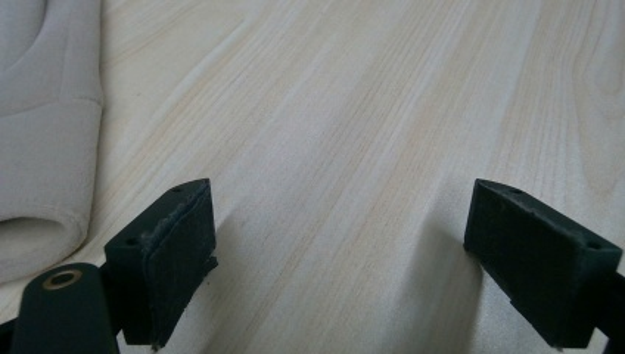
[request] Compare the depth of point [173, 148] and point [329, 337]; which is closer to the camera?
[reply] point [329, 337]
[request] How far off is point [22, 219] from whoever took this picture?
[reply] 10.0 cm
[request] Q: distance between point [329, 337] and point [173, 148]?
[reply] 8.6 cm
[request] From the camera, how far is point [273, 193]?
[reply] 11.2 cm
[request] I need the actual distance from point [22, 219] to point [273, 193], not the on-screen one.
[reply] 7.9 cm
